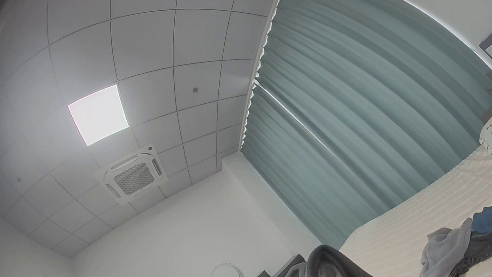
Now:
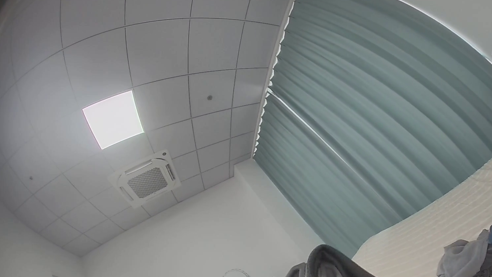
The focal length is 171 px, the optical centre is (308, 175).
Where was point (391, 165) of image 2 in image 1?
[377, 157]
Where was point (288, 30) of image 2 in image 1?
[276, 21]
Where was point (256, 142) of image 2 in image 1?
[243, 134]
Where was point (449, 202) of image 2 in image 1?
[435, 192]
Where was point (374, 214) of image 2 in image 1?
[361, 205]
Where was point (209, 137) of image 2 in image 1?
[195, 130]
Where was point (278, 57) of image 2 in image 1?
[265, 48]
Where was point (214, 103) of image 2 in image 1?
[200, 96]
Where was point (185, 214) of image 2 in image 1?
[173, 209]
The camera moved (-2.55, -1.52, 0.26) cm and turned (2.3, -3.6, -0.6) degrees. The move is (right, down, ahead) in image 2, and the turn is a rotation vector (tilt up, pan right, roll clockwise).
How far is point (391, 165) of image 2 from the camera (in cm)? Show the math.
In image 1: (377, 157)
Lens distortion: too large to triangulate
Depth ≈ 168.5 cm
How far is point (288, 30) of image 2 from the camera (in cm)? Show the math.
In image 1: (276, 21)
Lens distortion: too large to triangulate
Depth ≈ 175.7 cm
